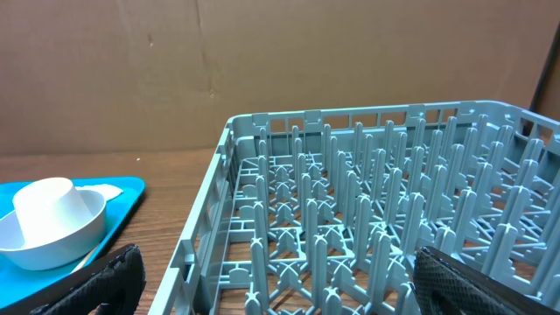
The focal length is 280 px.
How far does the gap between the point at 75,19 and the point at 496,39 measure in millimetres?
801

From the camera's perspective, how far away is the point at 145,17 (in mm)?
526

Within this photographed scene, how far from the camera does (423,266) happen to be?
0.291ft

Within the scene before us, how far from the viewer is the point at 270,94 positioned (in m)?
0.59

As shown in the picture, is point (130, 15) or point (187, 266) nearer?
point (187, 266)

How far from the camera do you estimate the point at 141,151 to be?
0.65 metres

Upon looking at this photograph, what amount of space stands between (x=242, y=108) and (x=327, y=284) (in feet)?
1.34

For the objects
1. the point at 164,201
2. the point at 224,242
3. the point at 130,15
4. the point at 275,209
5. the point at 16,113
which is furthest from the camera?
the point at 16,113

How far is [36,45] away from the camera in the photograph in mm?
554

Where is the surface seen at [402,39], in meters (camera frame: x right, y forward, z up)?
(0.241, 0.541, 0.224)

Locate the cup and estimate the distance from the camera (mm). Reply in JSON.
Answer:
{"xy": [44, 206], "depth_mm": 321}

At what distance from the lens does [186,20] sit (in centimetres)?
52.9

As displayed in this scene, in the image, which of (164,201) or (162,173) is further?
(162,173)

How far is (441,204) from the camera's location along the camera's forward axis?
1.190 ft

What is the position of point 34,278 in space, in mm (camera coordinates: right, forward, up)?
(-281, 325, -141)

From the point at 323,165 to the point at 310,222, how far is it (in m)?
0.21

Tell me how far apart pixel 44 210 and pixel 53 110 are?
39.9 centimetres

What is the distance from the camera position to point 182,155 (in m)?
0.62
